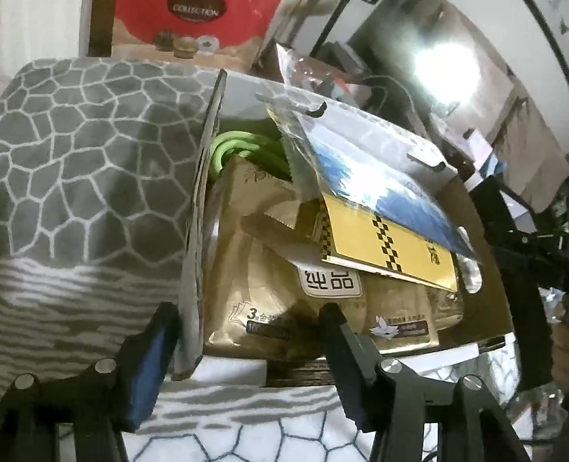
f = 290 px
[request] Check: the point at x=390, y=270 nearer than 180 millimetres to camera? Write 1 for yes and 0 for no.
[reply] 1
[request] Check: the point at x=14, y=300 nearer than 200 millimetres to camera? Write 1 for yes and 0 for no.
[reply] 1
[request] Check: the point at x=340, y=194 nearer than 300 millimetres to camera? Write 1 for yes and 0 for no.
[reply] 1
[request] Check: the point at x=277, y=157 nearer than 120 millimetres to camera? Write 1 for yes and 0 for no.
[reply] 0
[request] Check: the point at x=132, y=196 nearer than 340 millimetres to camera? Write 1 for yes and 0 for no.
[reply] 1
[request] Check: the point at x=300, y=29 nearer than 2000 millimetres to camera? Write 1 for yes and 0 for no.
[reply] 1
